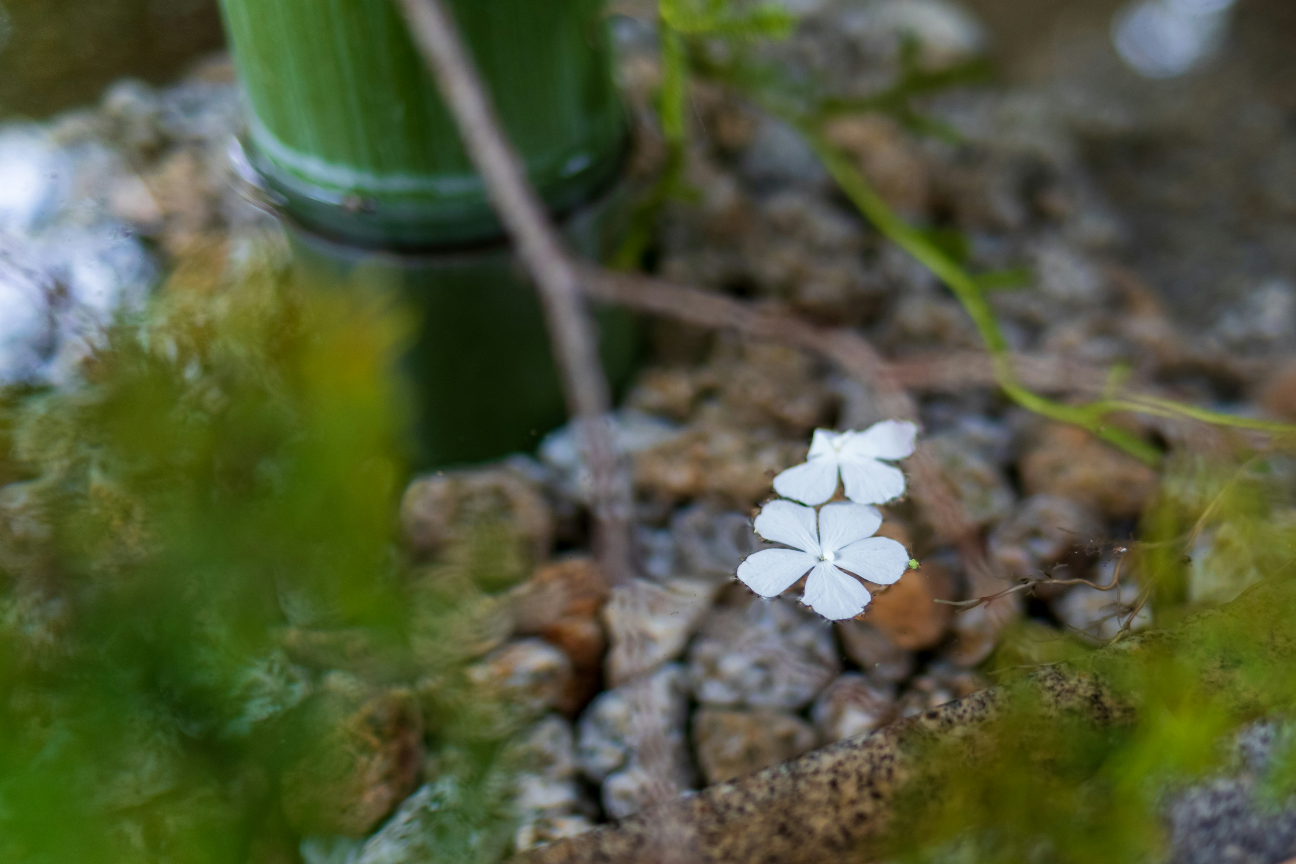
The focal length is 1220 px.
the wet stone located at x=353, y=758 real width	1.6 cm
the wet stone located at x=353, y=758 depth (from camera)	15.4 cm
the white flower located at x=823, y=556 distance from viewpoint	17.0 cm
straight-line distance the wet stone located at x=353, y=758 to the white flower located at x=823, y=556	6.8 cm
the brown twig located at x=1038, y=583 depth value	18.6 cm
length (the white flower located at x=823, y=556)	2.4 cm
